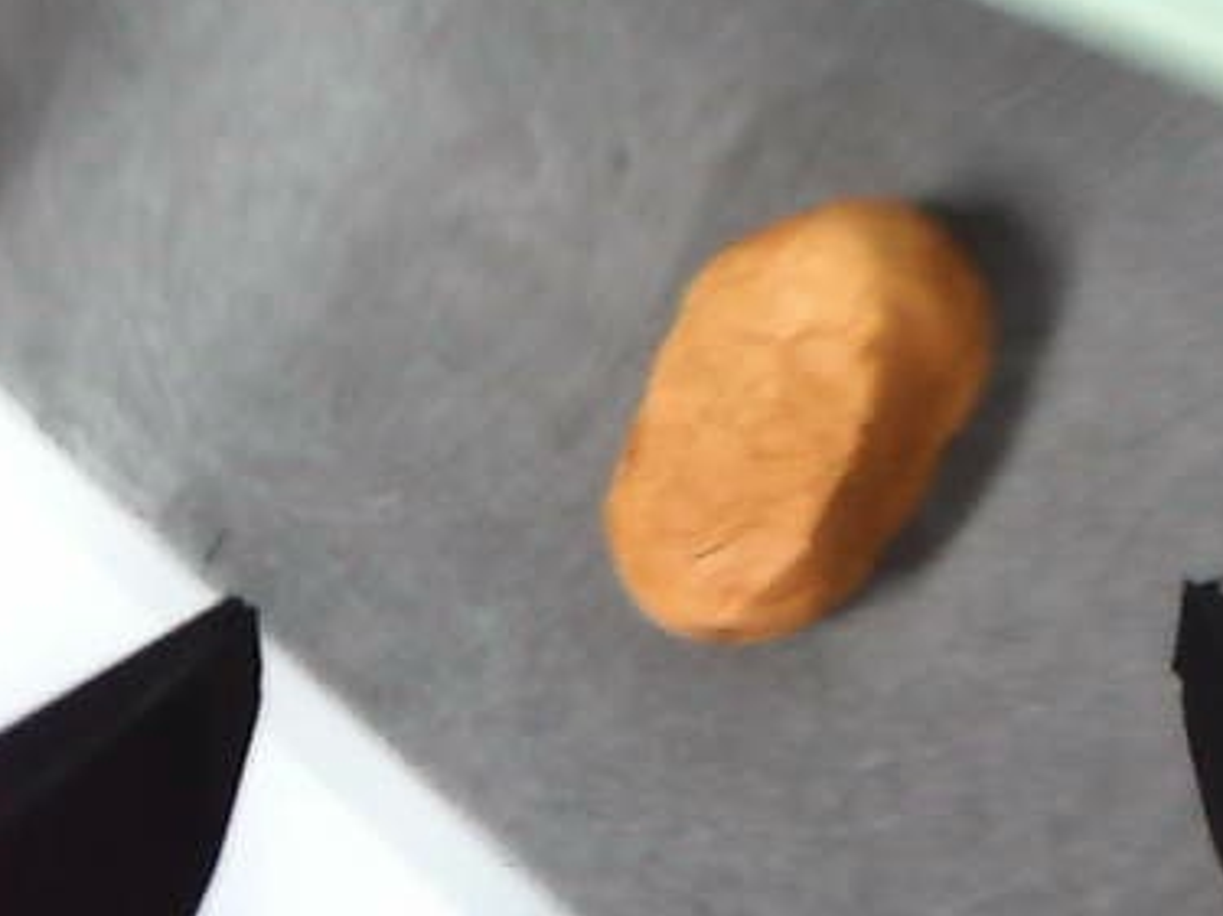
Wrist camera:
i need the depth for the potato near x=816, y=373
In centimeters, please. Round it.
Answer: 26
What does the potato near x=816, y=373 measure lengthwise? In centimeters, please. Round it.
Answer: 9
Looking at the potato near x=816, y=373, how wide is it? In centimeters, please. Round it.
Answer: 6
